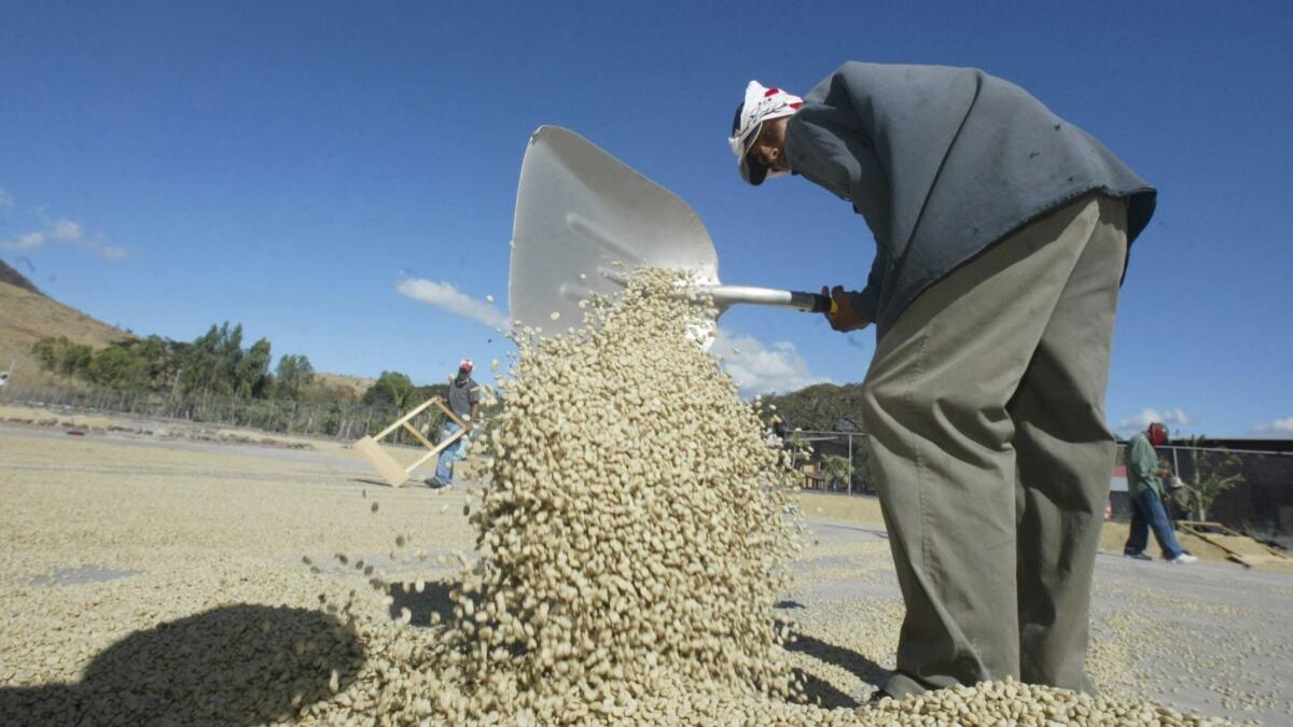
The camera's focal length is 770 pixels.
Am I right that the bending worker at pixel (974, 347) is wider than 0.74m?
A) No
B) Yes
=> A)
Before I do anything, I need to know how wide the gray hooded jacket is.
A) 0.49m
B) 0.84m
=> A)
What's the camera's distance to the gray hooded jacket?
A) 0.62m
B) 1.33m
=> B)
Work out how far the bending worker at pixel (974, 347) is from the white cap with red brim at pixel (752, 126).
A) 0.72m
B) 0.48m
C) 1.10m
=> A)
Out of the bending worker at pixel (974, 347) and the white cap with red brim, which is closer in?
A) the bending worker
B) the white cap with red brim
=> A)
